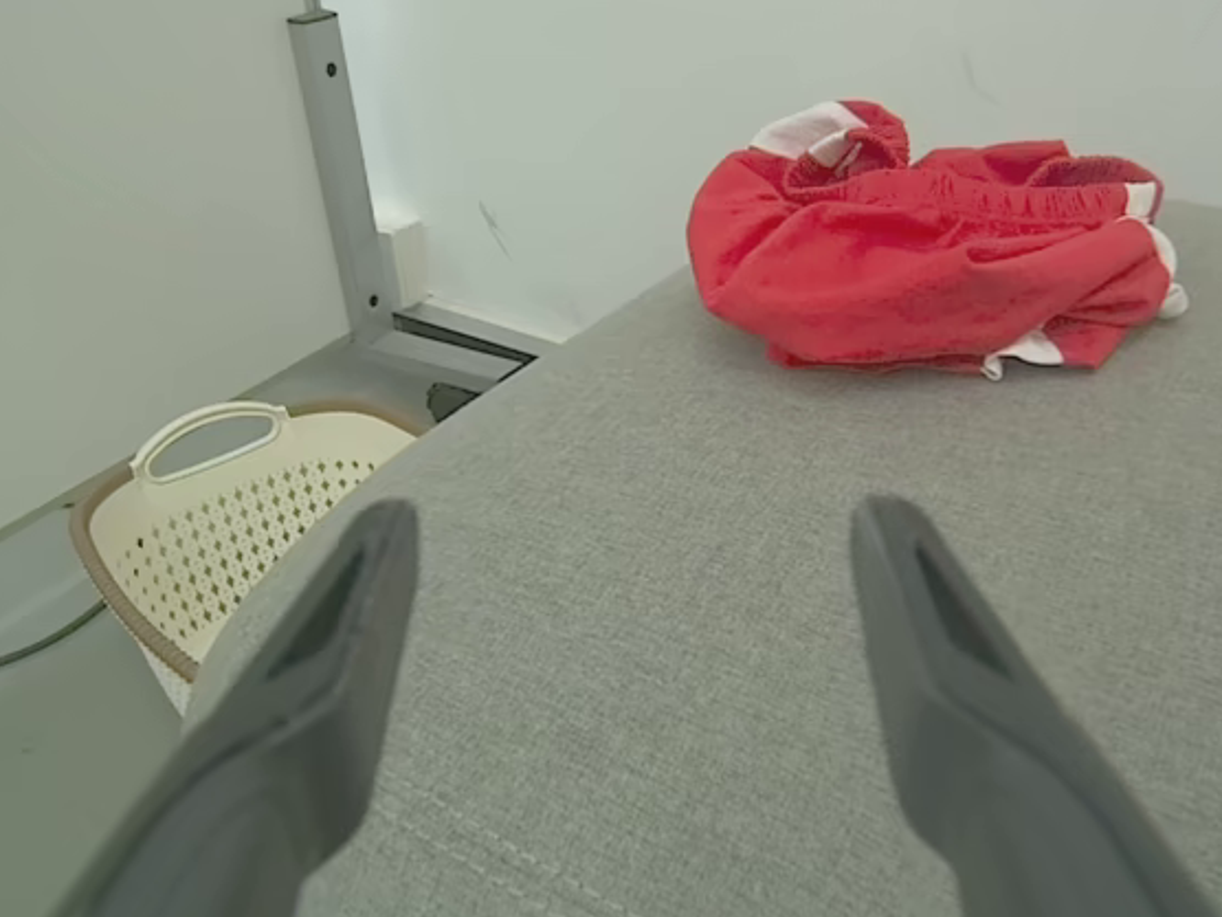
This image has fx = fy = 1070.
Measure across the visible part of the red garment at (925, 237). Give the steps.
Physical span ≈ 17.7 cm
Opposite edges: (688, 225), (1171, 251)
Span in pixels = √((1171 - 688)² + (251 - 225)²) = 484 px
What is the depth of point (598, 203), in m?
0.925
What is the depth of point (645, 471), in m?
0.353
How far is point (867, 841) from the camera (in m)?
0.239
